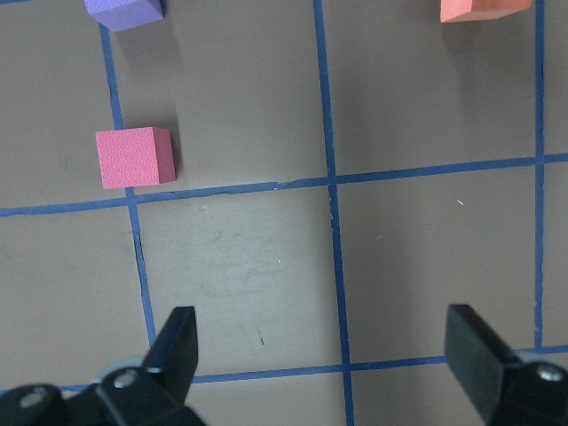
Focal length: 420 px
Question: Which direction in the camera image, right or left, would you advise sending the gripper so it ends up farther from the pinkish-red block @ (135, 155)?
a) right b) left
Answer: a

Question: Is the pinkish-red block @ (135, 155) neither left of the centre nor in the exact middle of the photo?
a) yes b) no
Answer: b

